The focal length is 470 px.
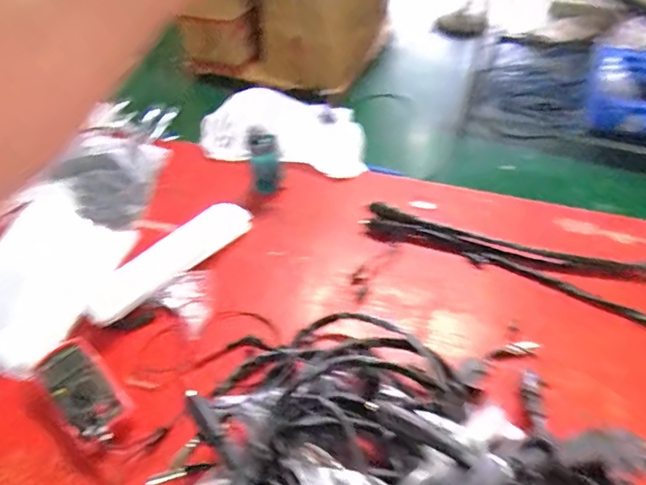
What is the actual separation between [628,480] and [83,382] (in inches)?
32.36

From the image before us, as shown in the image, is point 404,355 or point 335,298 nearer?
point 404,355

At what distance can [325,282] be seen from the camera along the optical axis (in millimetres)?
976

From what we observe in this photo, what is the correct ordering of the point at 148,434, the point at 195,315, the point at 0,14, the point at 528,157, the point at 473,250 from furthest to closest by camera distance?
the point at 528,157
the point at 473,250
the point at 195,315
the point at 148,434
the point at 0,14

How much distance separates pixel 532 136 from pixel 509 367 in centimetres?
190.3

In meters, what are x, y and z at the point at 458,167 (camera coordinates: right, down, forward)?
(0.721, -0.396, 2.497)

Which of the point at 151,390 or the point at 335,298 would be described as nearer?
the point at 151,390

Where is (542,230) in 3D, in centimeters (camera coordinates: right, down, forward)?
(49.0, -2.7, 105.4)

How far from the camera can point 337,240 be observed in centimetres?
103.7

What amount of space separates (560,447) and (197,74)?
2.519 meters

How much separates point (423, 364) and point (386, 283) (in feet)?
0.709

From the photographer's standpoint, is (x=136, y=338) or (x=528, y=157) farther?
(x=528, y=157)

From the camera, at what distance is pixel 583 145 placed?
2335mm

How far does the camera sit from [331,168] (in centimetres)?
131.7

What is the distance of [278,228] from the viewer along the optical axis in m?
1.065

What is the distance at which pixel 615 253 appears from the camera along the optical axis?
3.291 feet

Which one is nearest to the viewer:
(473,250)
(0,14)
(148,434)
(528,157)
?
(0,14)

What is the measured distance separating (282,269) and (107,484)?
0.483 m

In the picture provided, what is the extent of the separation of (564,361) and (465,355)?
178 mm

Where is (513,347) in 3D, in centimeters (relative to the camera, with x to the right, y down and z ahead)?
(34.9, 19.2, 86.2)

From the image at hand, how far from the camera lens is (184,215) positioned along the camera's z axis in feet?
3.886

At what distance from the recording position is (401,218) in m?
1.040

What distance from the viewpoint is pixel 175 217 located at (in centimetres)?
116.6
